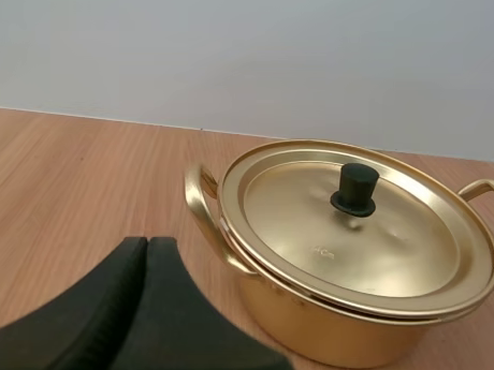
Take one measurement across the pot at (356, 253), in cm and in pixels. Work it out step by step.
Real size ≈ 15.7 cm
Opposite edges: (196, 219), (490, 291)
Size in pixels = √((490 - 196)² + (291 - 219)²) = 303 px
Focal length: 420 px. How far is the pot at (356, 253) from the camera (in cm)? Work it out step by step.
Distance from the camera = focal length · real size / size in pixels = 420 · 15.7 / 303 = 21.8 cm
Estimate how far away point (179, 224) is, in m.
0.35
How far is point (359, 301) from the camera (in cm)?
19.9
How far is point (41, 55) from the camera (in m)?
0.47
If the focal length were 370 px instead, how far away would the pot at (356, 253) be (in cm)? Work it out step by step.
Distance from the camera = focal length · real size / size in pixels = 370 · 15.7 / 303 = 19.2 cm
